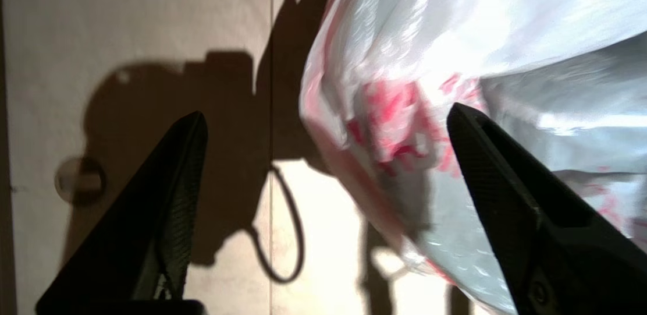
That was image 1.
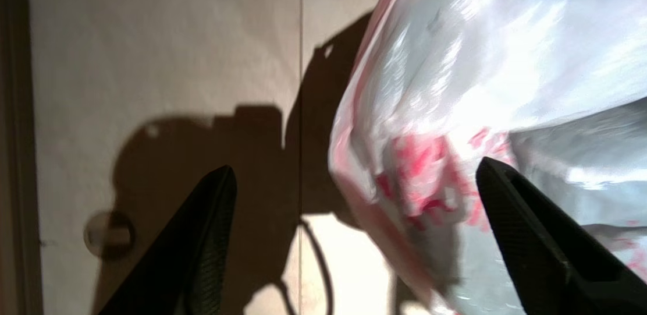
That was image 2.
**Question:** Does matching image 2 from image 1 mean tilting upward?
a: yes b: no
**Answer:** a

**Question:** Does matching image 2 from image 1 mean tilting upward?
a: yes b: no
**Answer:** a

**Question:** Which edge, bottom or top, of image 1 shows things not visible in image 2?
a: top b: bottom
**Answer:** b

